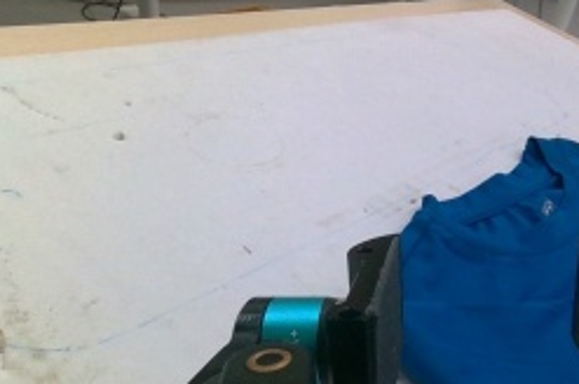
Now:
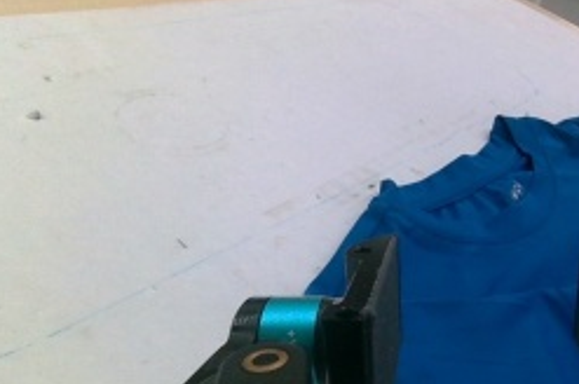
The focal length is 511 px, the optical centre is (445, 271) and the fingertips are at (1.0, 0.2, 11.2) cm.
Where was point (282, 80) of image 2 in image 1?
[330, 104]
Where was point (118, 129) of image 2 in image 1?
[188, 148]
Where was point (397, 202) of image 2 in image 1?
[438, 216]
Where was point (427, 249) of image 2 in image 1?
[465, 259]
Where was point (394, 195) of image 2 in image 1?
[436, 209]
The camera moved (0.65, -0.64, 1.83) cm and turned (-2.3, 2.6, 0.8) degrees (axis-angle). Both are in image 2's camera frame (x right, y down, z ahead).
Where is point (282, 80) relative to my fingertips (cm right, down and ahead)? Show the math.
In image 1: (330, 104)
Lens distortion: small
Without the rotation = (330, 104) rotated by (2.3, -2.6, -0.8) degrees = (301, 81)
Parallax in x = 301 − 282 = 19 px
Pixels from centre = 301 − 445 = -144 px
Depth = (focal length × move right − pixels from centre × move ahead) / parallax = (511 × 0.65 − (-144) × 1.83) / 19 = (332.15 − (-263.52)) / 19 = 595.67 / 19 = 31.4 cm
Right of the camera = (x − centre x) × depth / focal length = (282 − 445) × 31.4 / 511 = -10.0 cm
Down from the camera = (y − centre y) × depth / focal length = (80 − 271) × 31.4 / 511 = -11.7 cm
Offset = (right, down, depth) − fingertips = (-10.0, -11.7, 31.4) − (1.0, 0.2, 11.2) = (-11.0, -11.9, 20.2) cm
Between the fingers? no
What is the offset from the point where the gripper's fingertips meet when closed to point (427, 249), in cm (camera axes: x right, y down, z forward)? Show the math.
In image 1: (465, 259)
Lens distortion: small
Without the rotation = (465, 259) rotated by (2.3, -2.6, -0.8) degrees = (442, 238)
Parallax in x = 442 − 427 = 15 px
Pixels from centre = 442 − 445 = -3 px
Depth = (focal length × move right − pixels from centre × move ahead) / parallax = (511 × 0.65 − (-3) × 1.83) / 15 = (332.15 − (-5.49)) / 15 = 337.64 / 15 = 22.5 cm
Right of the camera = (x − centre x) × depth / focal length = (427 − 445) × 22.5 / 511 = -0.8 cm
Down from the camera = (y − centre y) × depth / focal length = (249 − 271) × 22.5 / 511 = -1.0 cm
Offset = (right, down, depth) − fingertips = (-0.8, -1.0, 22.5) − (1.0, 0.2, 11.2) = (-1.8, -1.2, 11.3) cm
Between the fingers? no
